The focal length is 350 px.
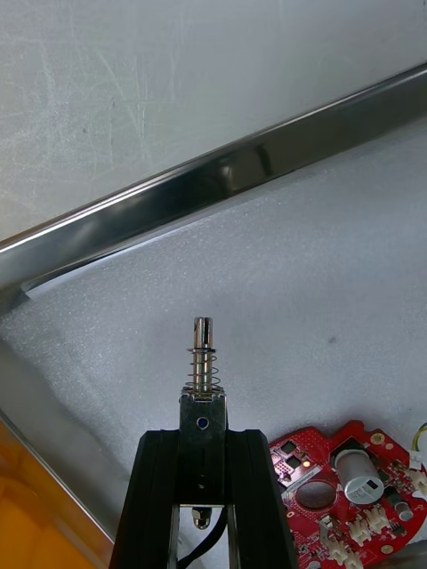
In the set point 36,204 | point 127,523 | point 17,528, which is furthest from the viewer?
point 17,528

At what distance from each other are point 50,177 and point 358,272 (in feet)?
0.37

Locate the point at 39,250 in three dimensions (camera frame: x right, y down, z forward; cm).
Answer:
(-4.3, -0.7, 9.1)

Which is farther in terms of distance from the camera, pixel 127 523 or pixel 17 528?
pixel 17 528

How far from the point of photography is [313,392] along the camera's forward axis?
0.492ft

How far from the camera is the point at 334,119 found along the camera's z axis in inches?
3.35

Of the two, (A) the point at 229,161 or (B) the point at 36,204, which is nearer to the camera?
(A) the point at 229,161

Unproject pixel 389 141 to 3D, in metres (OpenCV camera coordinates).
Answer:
(0.060, -0.044, 0.112)

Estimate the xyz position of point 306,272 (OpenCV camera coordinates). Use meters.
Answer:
(0.037, -0.001, 0.128)

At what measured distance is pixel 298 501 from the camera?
169mm

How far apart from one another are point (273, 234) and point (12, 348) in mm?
104

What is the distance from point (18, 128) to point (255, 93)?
0.240ft

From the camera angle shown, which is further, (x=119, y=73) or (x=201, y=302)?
(x=201, y=302)

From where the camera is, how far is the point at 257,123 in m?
0.11

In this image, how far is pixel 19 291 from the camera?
0.12 metres

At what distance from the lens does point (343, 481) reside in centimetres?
14.5

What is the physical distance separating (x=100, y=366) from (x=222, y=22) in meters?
0.12

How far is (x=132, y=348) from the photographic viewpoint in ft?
0.45

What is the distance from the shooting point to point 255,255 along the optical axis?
0.409ft

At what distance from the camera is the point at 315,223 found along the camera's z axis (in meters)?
0.12

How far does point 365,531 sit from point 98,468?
0.13m

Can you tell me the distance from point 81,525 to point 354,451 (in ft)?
0.45

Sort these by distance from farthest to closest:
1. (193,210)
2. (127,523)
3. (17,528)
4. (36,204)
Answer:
1. (17,528)
2. (36,204)
3. (193,210)
4. (127,523)
